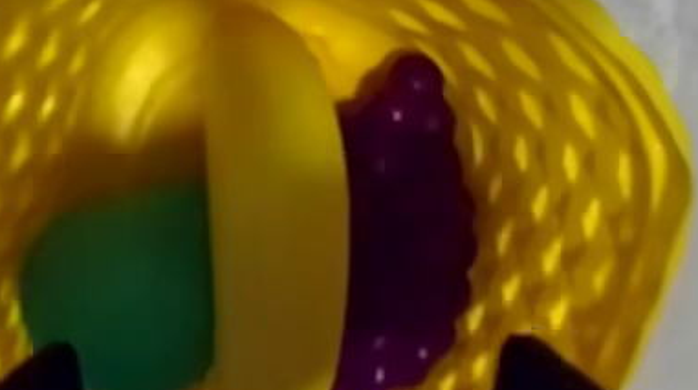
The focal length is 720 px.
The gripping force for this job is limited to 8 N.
- Can you tell me which is farther away, the point at (48, 103) or the yellow basket at (563, 99)?
- the yellow basket at (563, 99)
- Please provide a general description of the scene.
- A yellow basket with a lattice-like pattern and a broad handle fills most of the view. A smooth green object and a bumpy purple object resembling a bunch of grapes lie inside it, on either side of the handle. Dark gripper tips are visible along the lower edge, and a pale grey surface appears at the right.
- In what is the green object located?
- In the yellow basket.
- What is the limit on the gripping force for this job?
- 8 N
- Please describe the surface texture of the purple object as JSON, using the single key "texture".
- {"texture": "bumpy"}
